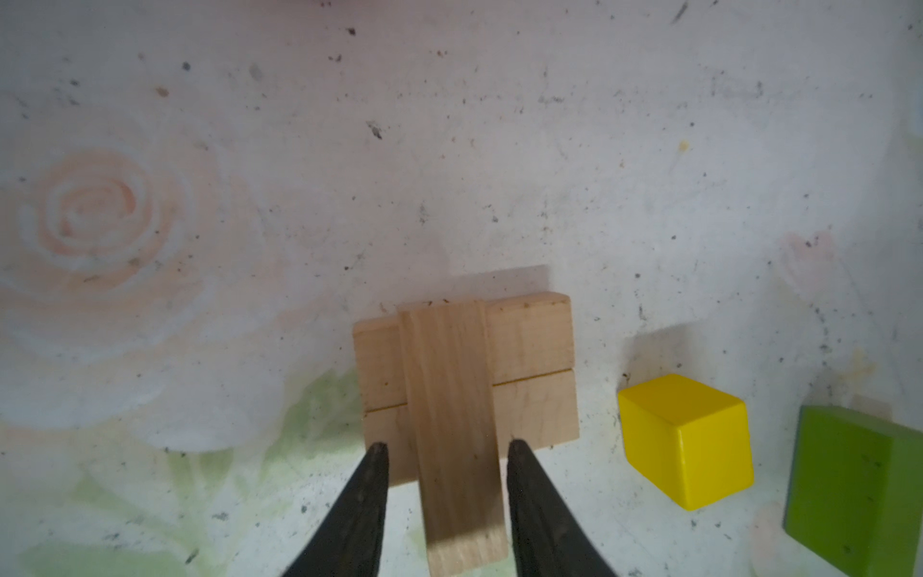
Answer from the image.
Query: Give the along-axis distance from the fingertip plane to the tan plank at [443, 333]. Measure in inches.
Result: about 0.5 in
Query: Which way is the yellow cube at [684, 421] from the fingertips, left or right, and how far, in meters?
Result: right 0.081 m
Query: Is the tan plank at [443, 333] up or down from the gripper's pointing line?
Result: up
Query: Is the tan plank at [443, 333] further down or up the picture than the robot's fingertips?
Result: up
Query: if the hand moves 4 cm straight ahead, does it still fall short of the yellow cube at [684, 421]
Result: no
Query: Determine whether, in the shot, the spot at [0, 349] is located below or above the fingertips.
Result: above
